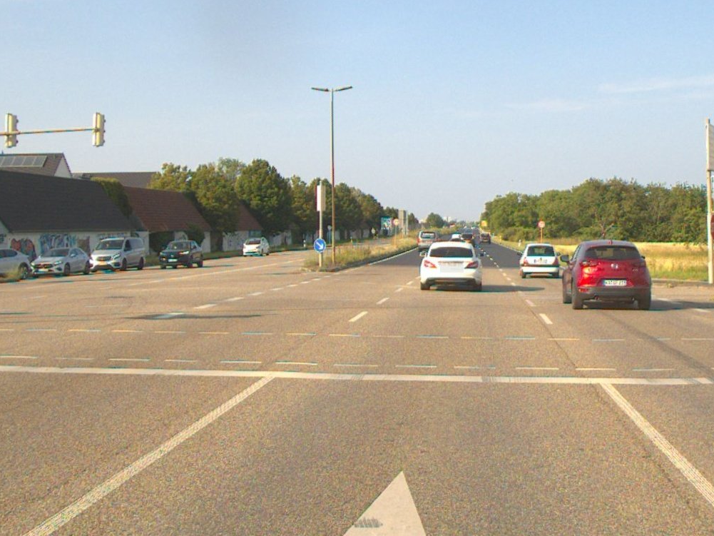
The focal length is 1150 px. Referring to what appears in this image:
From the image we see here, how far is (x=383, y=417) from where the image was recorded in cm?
1046

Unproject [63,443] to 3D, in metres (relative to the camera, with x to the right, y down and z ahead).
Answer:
(-2.23, 1.27, 9.02)

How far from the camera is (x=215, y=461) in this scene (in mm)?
8416

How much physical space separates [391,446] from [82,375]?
5.73 metres

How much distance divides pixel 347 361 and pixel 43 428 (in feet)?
19.9

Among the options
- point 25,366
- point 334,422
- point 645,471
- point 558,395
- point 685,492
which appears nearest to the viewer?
point 685,492

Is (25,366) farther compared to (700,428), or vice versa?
(25,366)

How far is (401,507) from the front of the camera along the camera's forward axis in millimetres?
6872

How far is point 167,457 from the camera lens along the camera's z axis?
842 centimetres

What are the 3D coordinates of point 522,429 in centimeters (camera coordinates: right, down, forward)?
(142, 132, 989)

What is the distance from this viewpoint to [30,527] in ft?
21.0

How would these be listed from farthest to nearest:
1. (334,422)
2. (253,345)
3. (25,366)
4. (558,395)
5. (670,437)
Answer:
1. (253,345)
2. (25,366)
3. (558,395)
4. (334,422)
5. (670,437)

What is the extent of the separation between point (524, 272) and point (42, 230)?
44677mm

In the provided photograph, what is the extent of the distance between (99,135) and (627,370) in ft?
106

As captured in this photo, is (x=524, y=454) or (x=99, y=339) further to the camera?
(x=99, y=339)

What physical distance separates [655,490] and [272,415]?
13.7 ft

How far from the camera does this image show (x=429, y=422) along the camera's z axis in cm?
1020

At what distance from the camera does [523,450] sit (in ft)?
29.0

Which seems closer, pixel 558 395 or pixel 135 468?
pixel 135 468

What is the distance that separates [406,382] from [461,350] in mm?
3916

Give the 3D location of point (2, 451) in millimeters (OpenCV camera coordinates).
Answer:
(-2603, 1288, 8758)

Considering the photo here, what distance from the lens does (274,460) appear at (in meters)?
8.49

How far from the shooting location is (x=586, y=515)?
22.0ft
